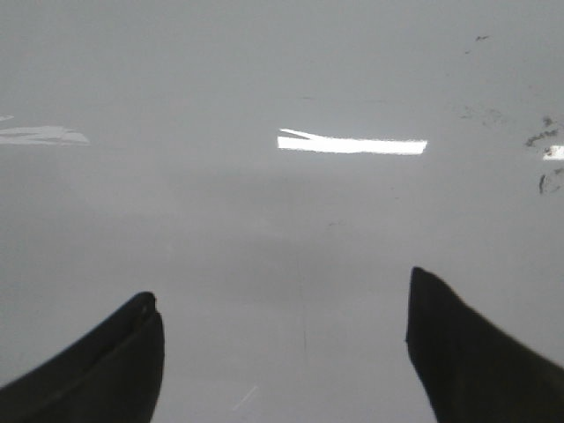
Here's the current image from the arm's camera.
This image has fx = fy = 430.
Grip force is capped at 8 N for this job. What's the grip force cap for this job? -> The grip force is capped at 8 N.
What is the depth value of the spot at pixel (x=282, y=229), in centimetres? -> The camera is 34.7 cm from the spot at pixel (x=282, y=229).
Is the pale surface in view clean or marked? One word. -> Marked
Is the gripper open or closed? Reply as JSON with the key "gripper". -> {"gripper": "open"}
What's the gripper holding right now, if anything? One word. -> Nothing
